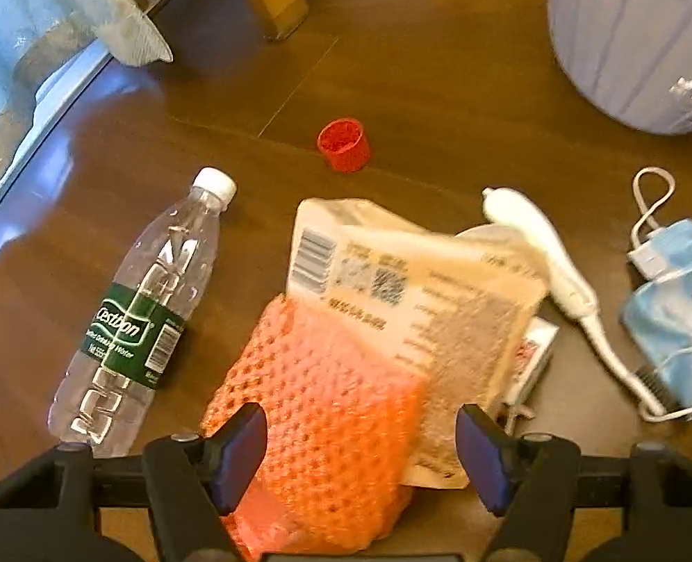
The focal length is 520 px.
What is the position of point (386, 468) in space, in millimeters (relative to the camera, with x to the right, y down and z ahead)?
(16, 75, 198)

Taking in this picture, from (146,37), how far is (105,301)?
10.76 inches

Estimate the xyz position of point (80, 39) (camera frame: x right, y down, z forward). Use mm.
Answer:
(-364, -328, 583)

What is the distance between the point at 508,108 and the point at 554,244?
0.448ft

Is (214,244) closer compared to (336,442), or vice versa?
(336,442)

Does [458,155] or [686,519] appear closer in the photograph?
[686,519]

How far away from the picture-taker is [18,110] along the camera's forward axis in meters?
0.538

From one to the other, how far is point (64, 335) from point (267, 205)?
228mm

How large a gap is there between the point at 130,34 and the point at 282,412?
0.419 metres

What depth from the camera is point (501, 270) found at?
0.196 m

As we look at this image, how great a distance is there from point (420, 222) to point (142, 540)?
0.300m

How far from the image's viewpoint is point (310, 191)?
401 millimetres

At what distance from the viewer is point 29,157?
1.998 ft

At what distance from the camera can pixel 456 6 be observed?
45.5 cm

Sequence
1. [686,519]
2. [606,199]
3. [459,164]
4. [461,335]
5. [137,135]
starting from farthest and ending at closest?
[137,135] > [459,164] > [606,199] > [461,335] > [686,519]

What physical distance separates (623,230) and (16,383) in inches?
21.17

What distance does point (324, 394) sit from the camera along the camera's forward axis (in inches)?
8.22

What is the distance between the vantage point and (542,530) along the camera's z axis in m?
0.066

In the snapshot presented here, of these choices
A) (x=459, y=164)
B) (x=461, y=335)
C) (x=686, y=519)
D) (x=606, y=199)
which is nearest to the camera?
(x=686, y=519)

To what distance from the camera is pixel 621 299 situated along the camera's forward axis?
0.283m

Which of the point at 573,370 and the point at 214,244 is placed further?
the point at 214,244

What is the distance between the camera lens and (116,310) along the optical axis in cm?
32.9

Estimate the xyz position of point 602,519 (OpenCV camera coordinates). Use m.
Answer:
(0.134, 0.125, 0.227)
